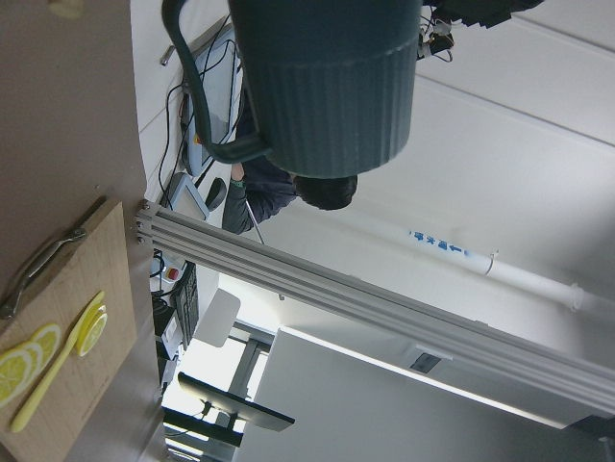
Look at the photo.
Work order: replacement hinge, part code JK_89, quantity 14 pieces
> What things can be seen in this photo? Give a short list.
dark teal cup, wooden board, lemon slices, yellow utensil, person, metal rail, monitor
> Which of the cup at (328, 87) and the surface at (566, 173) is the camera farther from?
The surface at (566, 173).
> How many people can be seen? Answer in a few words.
one person
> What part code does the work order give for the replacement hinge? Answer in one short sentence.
The part code is JK_89.
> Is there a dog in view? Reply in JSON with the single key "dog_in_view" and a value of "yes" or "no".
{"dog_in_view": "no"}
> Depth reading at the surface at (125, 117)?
~49.9 centimeters.
